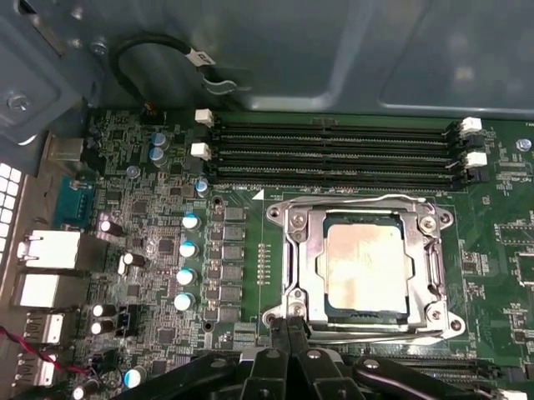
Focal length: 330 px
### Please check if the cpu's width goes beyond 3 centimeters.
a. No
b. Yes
b. Yes

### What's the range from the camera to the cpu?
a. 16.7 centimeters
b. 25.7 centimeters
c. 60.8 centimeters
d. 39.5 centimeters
a. 16.7 centimeters

